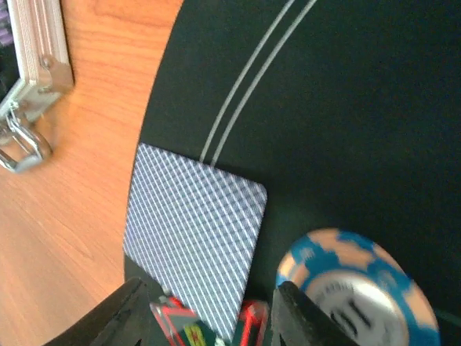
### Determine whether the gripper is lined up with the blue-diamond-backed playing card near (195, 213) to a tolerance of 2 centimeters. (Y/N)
Y.

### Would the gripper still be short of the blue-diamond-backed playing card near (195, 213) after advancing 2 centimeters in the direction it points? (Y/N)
Y.

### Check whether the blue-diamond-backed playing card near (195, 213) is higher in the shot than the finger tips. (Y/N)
Y.

